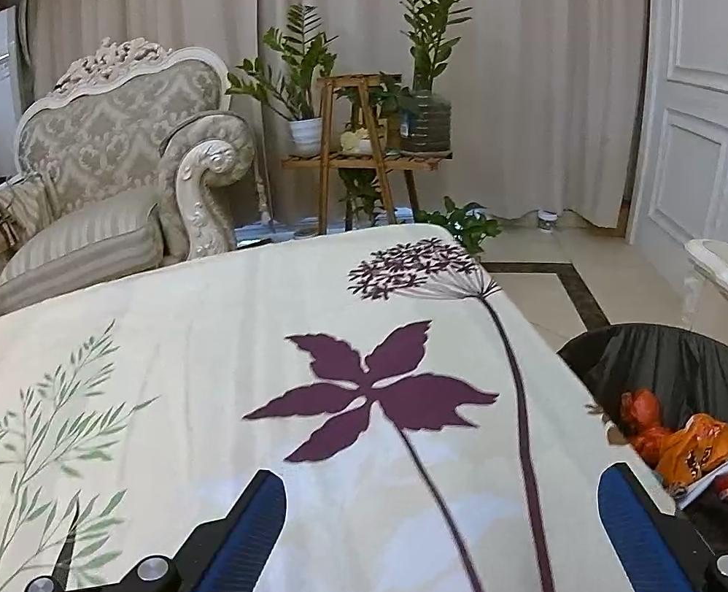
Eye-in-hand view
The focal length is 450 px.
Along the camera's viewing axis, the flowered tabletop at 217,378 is 0.27 m out.
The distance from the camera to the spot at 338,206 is 1.64 m.
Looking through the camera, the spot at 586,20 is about 1.47 m away.
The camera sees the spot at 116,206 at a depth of 1.30 m.
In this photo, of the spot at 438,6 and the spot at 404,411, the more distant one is the spot at 438,6.
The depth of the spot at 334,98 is 1.34 m.
